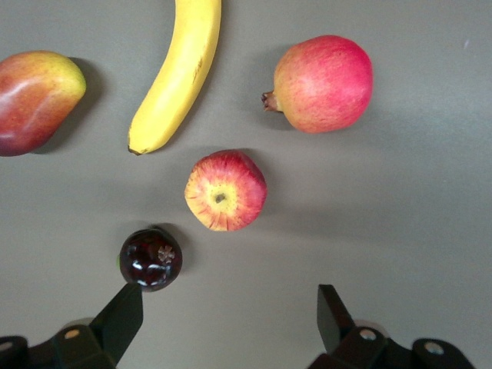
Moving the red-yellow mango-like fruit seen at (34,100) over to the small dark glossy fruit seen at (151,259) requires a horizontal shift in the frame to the right.
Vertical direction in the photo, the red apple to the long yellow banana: up.
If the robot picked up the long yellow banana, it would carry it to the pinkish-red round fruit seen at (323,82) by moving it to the right in the frame.
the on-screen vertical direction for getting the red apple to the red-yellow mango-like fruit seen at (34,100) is up
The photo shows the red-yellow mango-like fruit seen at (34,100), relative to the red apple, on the left.
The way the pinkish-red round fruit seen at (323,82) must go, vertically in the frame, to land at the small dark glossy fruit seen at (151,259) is down.
